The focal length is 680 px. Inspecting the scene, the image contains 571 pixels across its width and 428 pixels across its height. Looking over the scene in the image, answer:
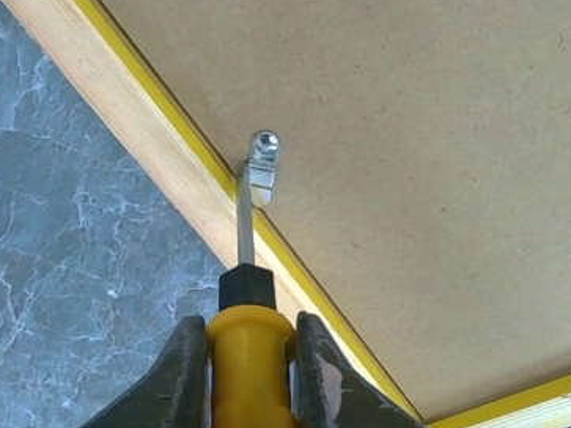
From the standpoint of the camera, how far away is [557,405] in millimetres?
216

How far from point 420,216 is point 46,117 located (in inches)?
4.39

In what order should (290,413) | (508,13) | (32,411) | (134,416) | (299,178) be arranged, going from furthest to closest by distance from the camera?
(32,411)
(299,178)
(508,13)
(290,413)
(134,416)

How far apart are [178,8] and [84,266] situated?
0.097m

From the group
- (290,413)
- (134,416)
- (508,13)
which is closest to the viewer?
(134,416)

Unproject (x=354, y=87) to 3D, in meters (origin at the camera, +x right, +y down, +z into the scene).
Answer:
(0.017, -0.032, 0.175)

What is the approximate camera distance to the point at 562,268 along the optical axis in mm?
199

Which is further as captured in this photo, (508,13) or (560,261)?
(560,261)

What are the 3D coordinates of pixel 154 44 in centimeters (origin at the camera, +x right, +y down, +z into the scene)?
(-3.3, -4.3, 17.4)

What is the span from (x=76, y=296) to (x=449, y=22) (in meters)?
0.149

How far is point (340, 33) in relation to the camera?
16.8 centimetres

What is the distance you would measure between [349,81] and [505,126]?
0.137ft

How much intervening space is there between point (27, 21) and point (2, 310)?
118mm

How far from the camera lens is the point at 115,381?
0.252m

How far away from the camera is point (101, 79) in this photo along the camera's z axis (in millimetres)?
168

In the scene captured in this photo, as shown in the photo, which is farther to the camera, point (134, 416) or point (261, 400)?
point (261, 400)

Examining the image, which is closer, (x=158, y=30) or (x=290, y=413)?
(x=290, y=413)

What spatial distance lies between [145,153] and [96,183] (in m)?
0.034

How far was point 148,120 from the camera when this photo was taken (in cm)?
17.5

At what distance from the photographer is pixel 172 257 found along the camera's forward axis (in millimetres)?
219

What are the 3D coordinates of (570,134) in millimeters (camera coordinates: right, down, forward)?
(73, -20, 177)

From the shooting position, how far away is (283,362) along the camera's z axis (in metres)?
0.123

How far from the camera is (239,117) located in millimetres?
182
